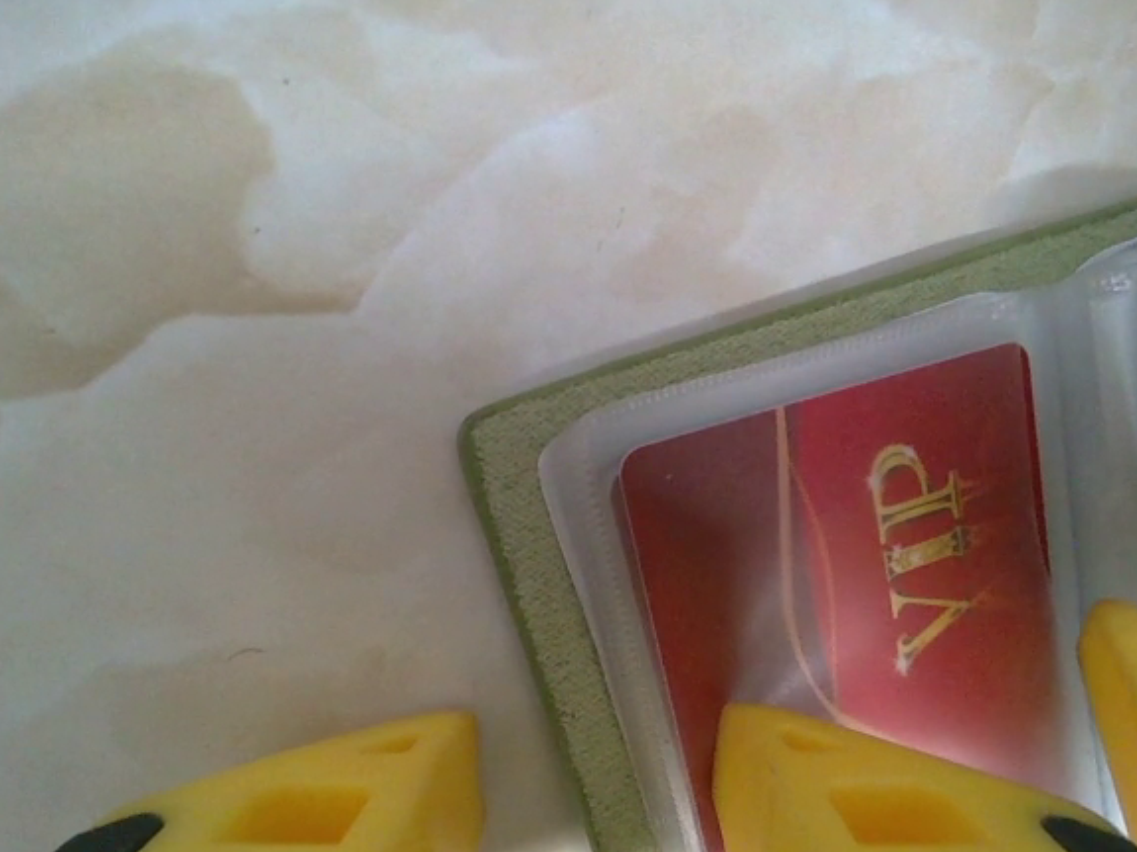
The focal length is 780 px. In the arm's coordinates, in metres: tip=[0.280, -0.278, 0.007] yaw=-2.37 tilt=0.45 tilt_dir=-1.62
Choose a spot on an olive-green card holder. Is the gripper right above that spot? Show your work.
Olive-green card holder: at (548, 635)
Spot straight below the gripper: (592, 727)
Offset right in the image ≈ -0.004 m
Offset up in the image ≈ 0.013 m
Image right, in the arm's axes = (cos(yaw), sin(yaw)) = (cos(-2.37), sin(-2.37)) = (-0.717, -0.697)
Image up, in the arm's axes = (-sin(yaw), cos(yaw)) = (0.697, -0.717)
Move = offset right * image right + offset up * image up = -0.004 * (-0.717, -0.697) + 0.013 * (0.697, -0.717) = (0.012, -0.007) m
Goal = tip + move = (0.280, -0.278) + (0.012, -0.007) = (0.292, -0.285) m
Distance to move = sqrt(0.012^2 + (-0.007)^2) = 0.014 m
Lined up (within 0.02 m)? 0.014 < 0.02, so yes
